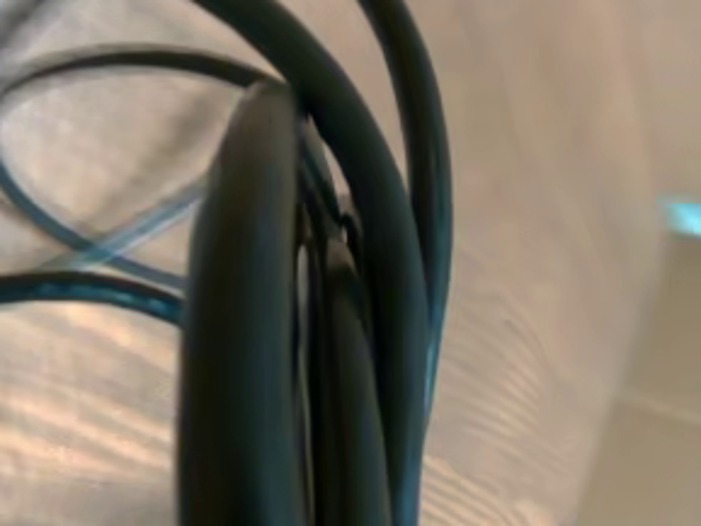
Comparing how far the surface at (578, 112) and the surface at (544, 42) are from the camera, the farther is the surface at (578, 112).
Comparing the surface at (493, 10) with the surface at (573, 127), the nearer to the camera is the surface at (493, 10).
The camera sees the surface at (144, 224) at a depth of 25 cm.
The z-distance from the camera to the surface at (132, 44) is 24 cm.
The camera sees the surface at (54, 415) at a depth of 24 cm.
